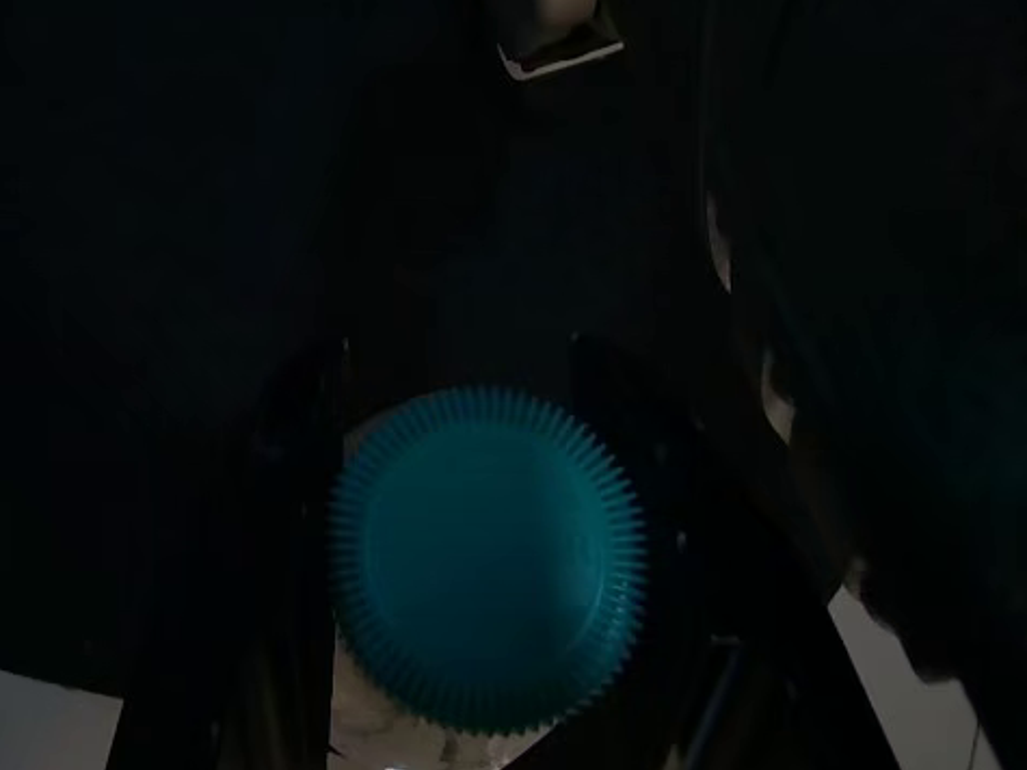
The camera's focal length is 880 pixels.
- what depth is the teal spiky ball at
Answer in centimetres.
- 7 centimetres
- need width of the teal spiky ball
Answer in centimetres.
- 3 centimetres
